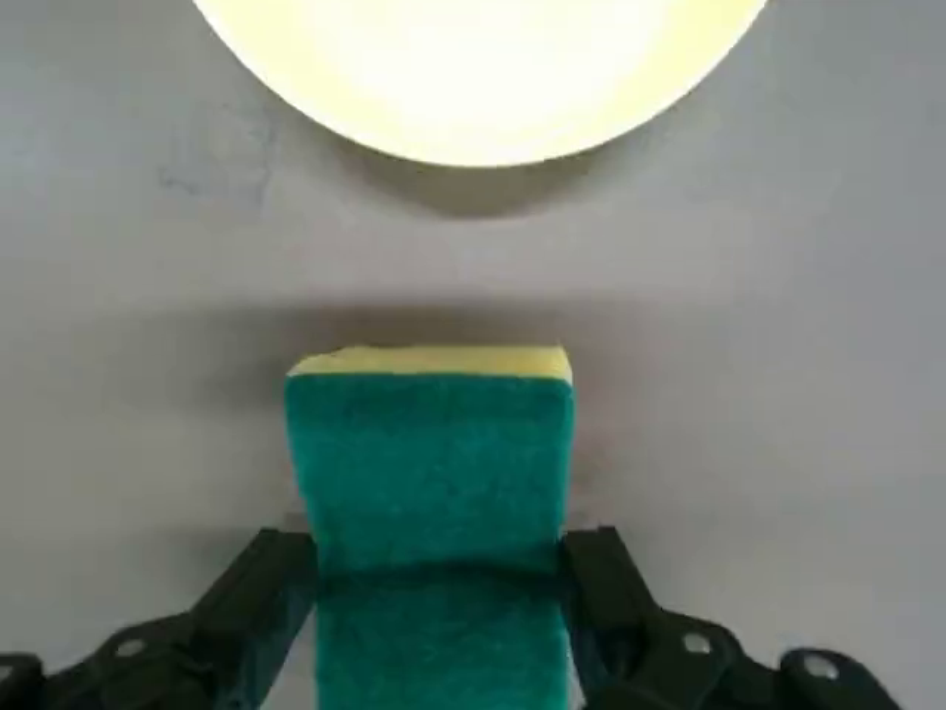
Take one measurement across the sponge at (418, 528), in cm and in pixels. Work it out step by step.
Actual size ≈ 5.5 cm
Opposite edges: (312, 528), (559, 528)
Apparent size = 559 − 312 = 247 px
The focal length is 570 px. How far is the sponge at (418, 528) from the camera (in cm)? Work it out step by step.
Depth = focal length × actual size ÷ apparent size = 570 × 5.5 ÷ 247 = 12.7 cm
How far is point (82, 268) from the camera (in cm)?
15.5
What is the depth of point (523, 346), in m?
0.160
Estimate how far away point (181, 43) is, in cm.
14.4
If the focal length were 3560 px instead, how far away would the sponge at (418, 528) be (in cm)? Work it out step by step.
Depth = focal length × actual size ÷ apparent size = 3560 × 5.5 ÷ 247 = 79.3 cm
